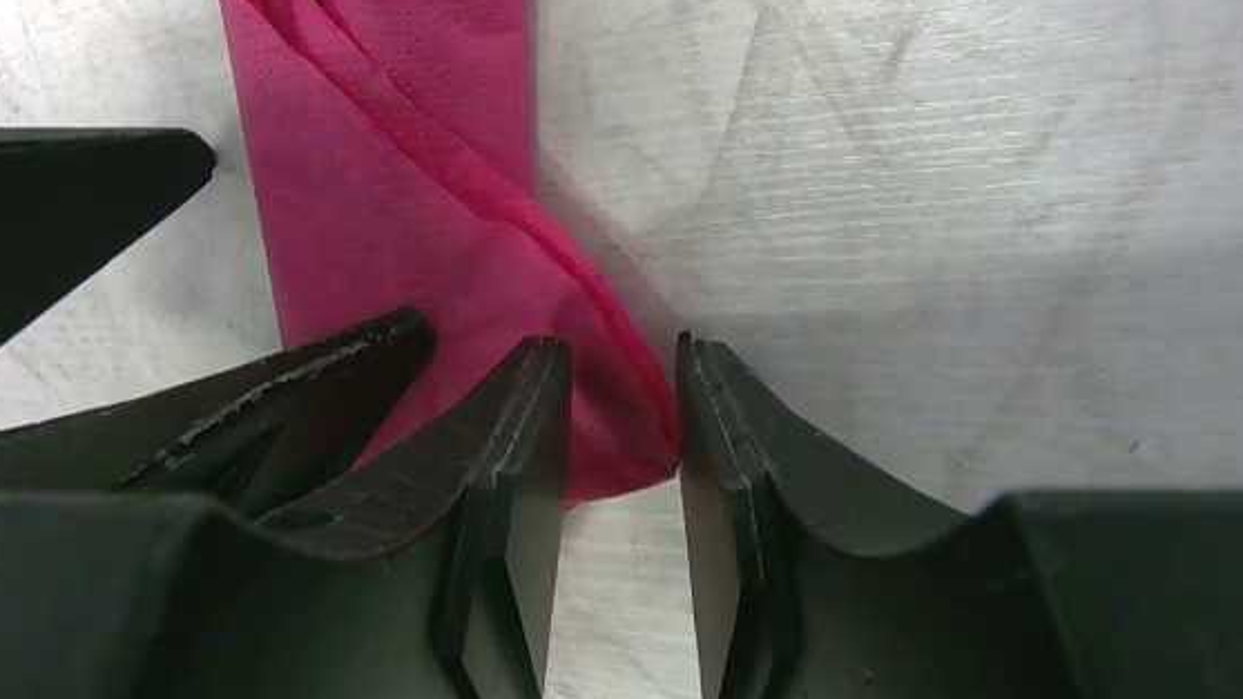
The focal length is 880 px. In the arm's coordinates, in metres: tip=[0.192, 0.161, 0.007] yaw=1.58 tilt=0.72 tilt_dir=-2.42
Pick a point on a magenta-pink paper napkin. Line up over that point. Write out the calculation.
Magenta-pink paper napkin: pixel (384, 88)
Going straight down, the gripper lands at: (612, 342)
Gap right in the image ≈ -0.043 m
Gap up in the image ≈ 0.040 m
Image right, in the arm's axes = (cos(yaw), sin(yaw)) = (cos(1.58), sin(1.58)) = (-0.009, 1.000)
Image up, in the arm's axes = (-sin(yaw), cos(yaw)) = (-1.000, -0.009)
Move = gap right × image right + gap up × image up = -0.043 × (-0.009, 1.000) + 0.040 × (-1.000, -0.009) = (-0.040, -0.043) m
New position = tip + move = (0.192, 0.161) + (-0.040, -0.043) = (0.152, 0.118) m
Distance to move = √((-0.040)² + (-0.043)²) = 0.059 m
Lined up already (within 0.02 m)? 0.059 ≥ 0.02, so no
